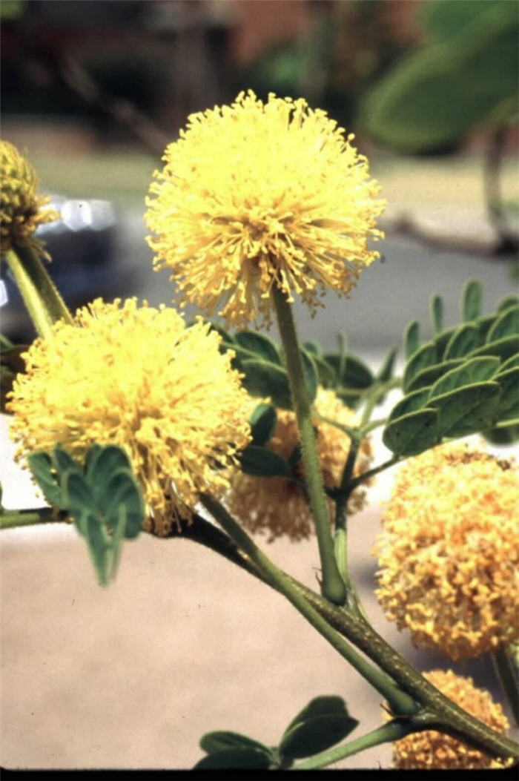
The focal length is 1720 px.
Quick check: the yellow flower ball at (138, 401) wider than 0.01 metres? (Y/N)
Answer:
Y
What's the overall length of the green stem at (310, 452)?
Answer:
about 0.033 metres
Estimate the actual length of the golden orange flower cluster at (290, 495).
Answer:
about 0.019 metres
